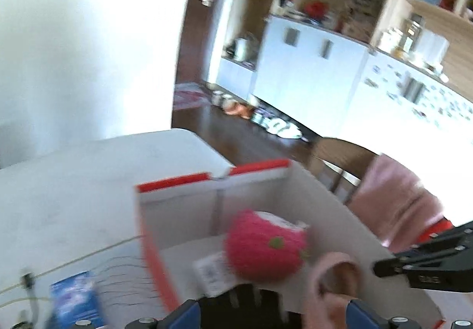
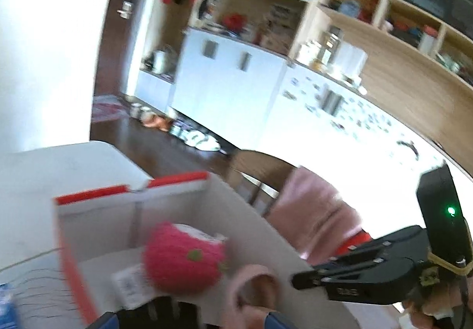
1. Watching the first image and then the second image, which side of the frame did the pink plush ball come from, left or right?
right
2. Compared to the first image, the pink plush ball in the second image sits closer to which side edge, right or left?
left
